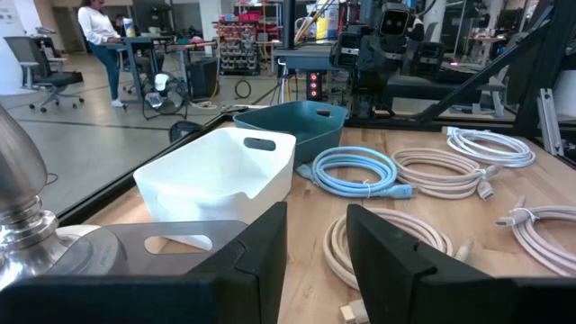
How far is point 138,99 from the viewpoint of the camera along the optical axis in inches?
126.60

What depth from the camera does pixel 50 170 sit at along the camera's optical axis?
6.716 feet

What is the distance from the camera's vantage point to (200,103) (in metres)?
3.087

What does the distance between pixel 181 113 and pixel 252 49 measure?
1447 mm

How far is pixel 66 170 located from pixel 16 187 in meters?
2.271

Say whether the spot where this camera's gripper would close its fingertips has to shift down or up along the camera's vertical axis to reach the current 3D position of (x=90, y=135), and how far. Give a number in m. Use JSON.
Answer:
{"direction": "up", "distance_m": 0.274}

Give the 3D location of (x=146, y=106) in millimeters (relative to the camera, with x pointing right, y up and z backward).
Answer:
(-1525, 612, -3063)

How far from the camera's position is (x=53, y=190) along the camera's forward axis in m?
1.848

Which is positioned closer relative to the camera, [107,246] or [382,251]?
[382,251]

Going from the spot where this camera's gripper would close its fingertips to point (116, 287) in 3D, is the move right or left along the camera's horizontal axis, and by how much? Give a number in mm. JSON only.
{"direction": "left", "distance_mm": 31}

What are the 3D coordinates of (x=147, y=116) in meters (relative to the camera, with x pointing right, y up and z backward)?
(-1.402, 0.470, -2.834)

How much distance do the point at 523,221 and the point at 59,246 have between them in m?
0.433

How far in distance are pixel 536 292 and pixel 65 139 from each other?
3108 millimetres

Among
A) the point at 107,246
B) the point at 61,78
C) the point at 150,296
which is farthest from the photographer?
the point at 61,78

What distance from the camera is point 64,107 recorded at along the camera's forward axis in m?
3.122

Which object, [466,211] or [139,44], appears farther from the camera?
[139,44]

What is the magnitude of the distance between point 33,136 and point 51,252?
309.9 cm

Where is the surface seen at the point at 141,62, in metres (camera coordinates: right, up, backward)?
(-1.651, 1.132, -3.210)

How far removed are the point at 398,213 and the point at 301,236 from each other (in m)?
0.107

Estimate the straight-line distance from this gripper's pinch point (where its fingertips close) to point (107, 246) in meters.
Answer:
0.242

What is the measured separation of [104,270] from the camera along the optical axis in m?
0.246

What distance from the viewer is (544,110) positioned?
560mm

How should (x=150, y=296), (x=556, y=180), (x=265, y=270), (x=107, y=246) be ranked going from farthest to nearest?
(x=556, y=180) > (x=107, y=246) > (x=265, y=270) > (x=150, y=296)

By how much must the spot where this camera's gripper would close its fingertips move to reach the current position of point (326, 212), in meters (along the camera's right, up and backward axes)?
(0.028, -0.033, -0.206)

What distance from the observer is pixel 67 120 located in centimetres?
280.8

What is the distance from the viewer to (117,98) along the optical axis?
3.234 meters

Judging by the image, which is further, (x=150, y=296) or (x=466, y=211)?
(x=466, y=211)
